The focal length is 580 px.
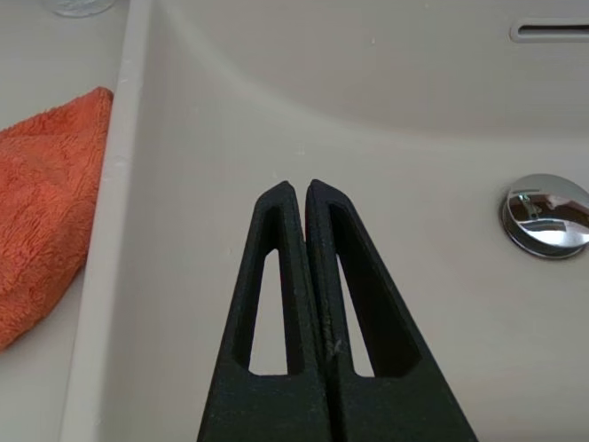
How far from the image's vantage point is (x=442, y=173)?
46.0cm

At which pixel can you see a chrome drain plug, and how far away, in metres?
(550, 214), 0.428 metres

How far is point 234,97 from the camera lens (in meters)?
0.479

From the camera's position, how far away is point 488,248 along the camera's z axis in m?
0.419

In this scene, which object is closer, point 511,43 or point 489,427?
point 489,427

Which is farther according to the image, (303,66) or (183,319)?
(303,66)

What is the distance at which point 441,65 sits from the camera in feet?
1.599

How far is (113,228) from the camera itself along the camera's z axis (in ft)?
0.958

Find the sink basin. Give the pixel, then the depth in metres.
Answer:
[390,122], 0.488 metres

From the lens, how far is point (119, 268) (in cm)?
27.9

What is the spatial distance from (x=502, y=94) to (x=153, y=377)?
374 mm

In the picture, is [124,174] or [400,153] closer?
[124,174]

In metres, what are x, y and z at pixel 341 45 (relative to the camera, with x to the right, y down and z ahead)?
(0.037, -0.143, 0.475)

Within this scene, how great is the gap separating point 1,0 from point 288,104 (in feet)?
0.984

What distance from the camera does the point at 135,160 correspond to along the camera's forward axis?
1.064ft

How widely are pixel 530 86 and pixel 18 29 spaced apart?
45.6 cm

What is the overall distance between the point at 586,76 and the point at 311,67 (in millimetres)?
232

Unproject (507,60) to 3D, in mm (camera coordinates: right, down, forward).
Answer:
(175, -132, 489)

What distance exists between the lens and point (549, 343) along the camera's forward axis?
375 mm
